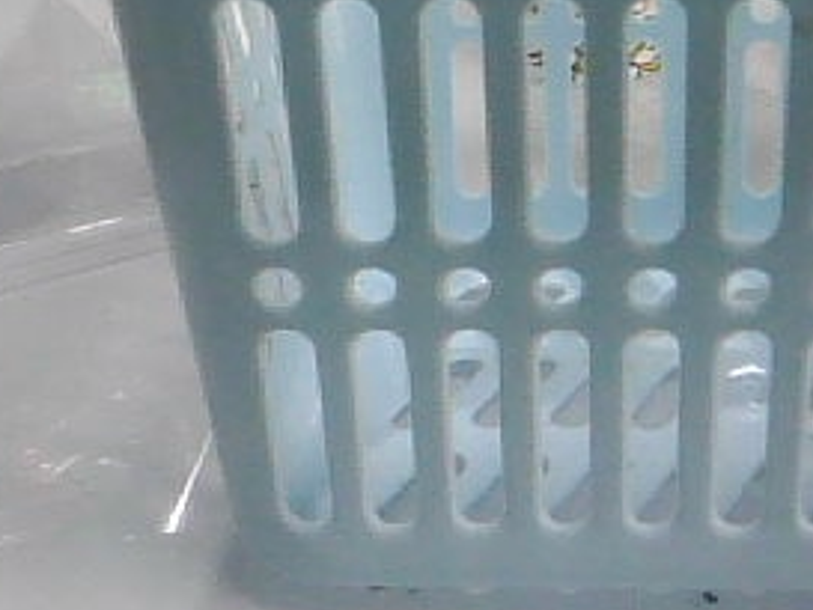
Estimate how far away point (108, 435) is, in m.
0.409
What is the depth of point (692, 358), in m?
0.304
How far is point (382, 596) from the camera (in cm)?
34.6
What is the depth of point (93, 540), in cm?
36.7
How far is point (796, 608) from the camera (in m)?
0.344
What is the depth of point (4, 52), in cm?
69.8
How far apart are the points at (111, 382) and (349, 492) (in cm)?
14.4
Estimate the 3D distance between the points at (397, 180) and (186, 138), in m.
0.042
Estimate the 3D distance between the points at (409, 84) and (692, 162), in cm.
5.6
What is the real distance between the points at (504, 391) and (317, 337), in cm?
4.1
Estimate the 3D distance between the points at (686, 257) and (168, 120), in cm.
10.6
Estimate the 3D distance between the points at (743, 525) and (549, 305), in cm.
7.0
